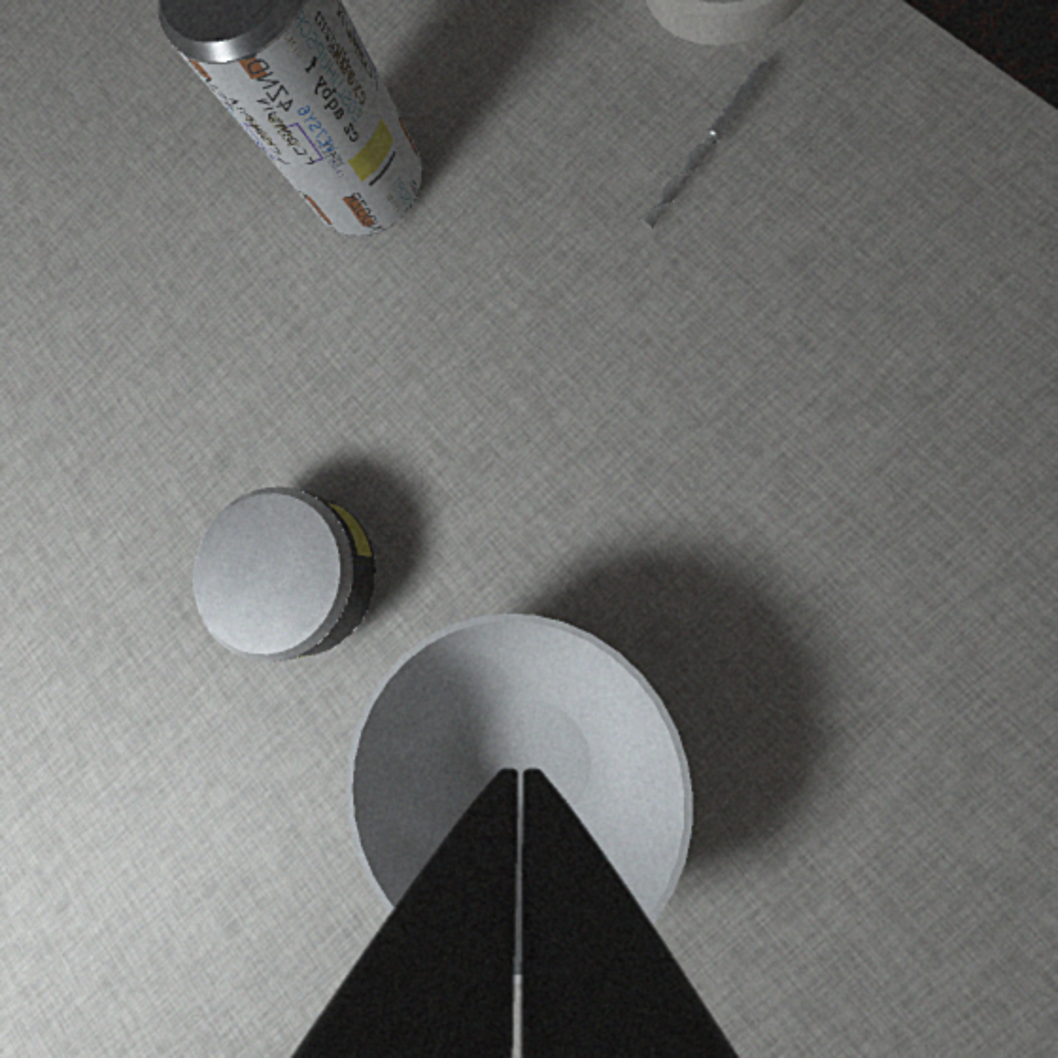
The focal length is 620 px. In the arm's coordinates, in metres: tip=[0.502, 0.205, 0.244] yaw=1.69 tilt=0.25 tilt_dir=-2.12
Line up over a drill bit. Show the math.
Drill bit: pixel (711, 138)
Where the gripper would land: (587, 686)
Offset right in the image ~ 0.059 m
Offset up in the image ~ 0.269 m
Image right, in the arm's axes = (cos(yaw), sin(yaw)) = (cos(1.69), sin(1.69)) = (-0.119, 0.993)
Image up, in the arm's axes = (-sin(yaw), cos(yaw)) = (-0.993, -0.119)
Move = offset right * image right + offset up * image up = 0.059 * (-0.119, 0.993) + 0.269 * (-0.993, -0.119) = (-0.274, 0.027) m
Goal = tip + move = (0.502, 0.205) + (-0.274, 0.027) = (0.228, 0.232) m
Length of the move = sqrt((-0.274)**2 + 0.027**2) = 0.275 m
Already lined up (within 0.02 m)? 0.275 >= 0.02, so no
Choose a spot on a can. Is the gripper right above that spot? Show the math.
Can: pixel (284, 575)
Where the gripper would land: (587, 686)
Offset right in the image ~ -0.142 m
Offset up in the image ~ 0.049 m
Image right, in the arm's axes = (cos(yaw), sin(yaw)) = (cos(1.69), sin(1.69)) = (-0.119, 0.993)
Image up, in the arm's axes = (-sin(yaw), cos(yaw)) = (-0.993, -0.119)
Move = offset right * image right + offset up * image up = -0.142 * (-0.119, 0.993) + 0.049 * (-0.993, -0.119) = (-0.032, -0.147) m
Goal = tip + move = (0.502, 0.205) + (-0.032, -0.147) = (0.470, 0.058) m
Length of the move = sqrt((-0.032)**2 + (-0.147)**2) = 0.150 m
Lined up (within 0.02 m)? 0.150 >= 0.02, so no
